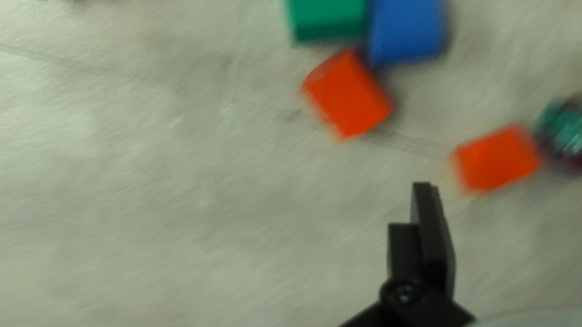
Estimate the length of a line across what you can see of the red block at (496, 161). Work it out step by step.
Actual size ≈ 3.2 cm
Edges: (486, 135), (506, 184)
Size in the image = √((506 - 486)² + (184 - 135)²) = 53 px
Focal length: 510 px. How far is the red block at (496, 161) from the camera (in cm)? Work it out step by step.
Depth = focal length × actual size / size in the image = 510 × 3.2 / 53 = 30.8 cm
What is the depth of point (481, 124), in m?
0.339
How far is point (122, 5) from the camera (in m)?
0.275
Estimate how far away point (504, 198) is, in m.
0.360
